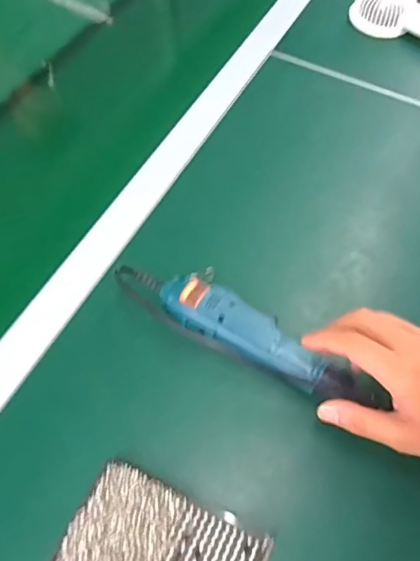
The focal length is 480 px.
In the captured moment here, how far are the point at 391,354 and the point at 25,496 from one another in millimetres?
301

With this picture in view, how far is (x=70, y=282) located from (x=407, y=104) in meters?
0.44

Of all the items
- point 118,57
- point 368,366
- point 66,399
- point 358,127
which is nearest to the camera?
point 368,366

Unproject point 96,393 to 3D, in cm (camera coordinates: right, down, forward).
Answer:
(-9.6, 9.7, 43.0)

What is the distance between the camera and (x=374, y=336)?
34.4 cm

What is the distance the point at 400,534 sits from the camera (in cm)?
37.1

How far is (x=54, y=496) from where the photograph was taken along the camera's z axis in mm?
396

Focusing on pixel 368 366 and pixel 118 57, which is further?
pixel 118 57

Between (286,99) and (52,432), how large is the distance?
44.5 centimetres

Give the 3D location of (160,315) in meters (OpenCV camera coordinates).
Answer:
(-0.042, 0.030, 0.431)

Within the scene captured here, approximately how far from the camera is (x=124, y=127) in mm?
1022

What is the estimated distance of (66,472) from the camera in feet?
1.33

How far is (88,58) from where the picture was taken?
1.06 metres

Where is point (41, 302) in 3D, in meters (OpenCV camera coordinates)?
(-0.160, 0.020, 0.480)

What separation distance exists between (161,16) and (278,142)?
0.78 meters

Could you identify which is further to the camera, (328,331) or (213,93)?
(213,93)

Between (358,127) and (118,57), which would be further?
(118,57)

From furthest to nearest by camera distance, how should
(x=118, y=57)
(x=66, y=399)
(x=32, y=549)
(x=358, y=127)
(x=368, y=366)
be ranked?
(x=118, y=57)
(x=358, y=127)
(x=66, y=399)
(x=32, y=549)
(x=368, y=366)

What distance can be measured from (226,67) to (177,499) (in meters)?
0.53

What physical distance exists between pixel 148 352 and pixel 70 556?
0.16 meters

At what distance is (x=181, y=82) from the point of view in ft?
4.06

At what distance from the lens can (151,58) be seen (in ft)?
3.85

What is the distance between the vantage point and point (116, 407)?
1.403 ft
